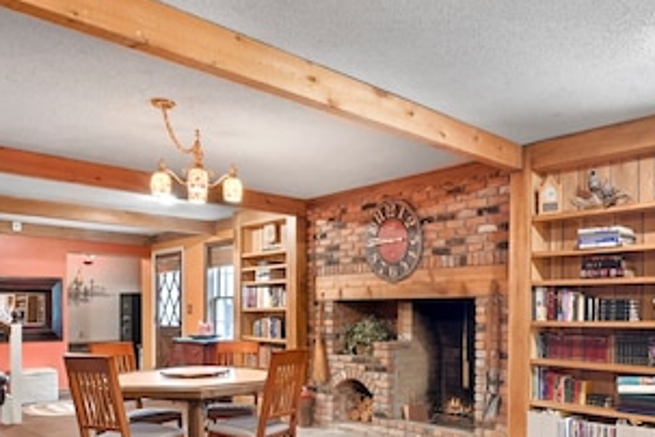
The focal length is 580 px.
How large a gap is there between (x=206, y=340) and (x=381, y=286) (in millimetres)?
1966

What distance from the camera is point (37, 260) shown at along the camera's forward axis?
357 inches

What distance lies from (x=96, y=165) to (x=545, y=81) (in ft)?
12.1

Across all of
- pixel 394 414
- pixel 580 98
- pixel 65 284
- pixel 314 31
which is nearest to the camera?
pixel 314 31

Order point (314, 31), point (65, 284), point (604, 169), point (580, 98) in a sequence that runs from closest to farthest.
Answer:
1. point (314, 31)
2. point (580, 98)
3. point (604, 169)
4. point (65, 284)

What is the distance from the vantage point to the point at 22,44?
2996mm

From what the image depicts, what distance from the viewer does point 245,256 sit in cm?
732

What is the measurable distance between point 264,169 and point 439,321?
2097mm

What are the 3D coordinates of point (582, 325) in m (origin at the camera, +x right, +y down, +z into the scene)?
(1.71, 0.71, 3.64)

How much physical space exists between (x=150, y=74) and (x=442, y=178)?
8.54 ft

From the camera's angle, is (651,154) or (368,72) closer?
(368,72)

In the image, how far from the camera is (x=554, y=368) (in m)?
3.92

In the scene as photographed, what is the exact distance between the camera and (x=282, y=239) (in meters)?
6.83

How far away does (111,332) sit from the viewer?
9723 millimetres

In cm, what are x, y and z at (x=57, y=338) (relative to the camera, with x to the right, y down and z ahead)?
(-390, 183, 899)

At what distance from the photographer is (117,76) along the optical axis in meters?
3.30

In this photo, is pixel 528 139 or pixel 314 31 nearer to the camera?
pixel 314 31

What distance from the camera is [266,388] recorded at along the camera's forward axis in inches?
137

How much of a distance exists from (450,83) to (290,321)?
3720 millimetres

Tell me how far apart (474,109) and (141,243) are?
7627 millimetres

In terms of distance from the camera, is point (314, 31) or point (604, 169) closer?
point (314, 31)

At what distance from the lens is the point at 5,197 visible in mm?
6778

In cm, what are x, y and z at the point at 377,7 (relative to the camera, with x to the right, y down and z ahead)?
(21, -80, 239)
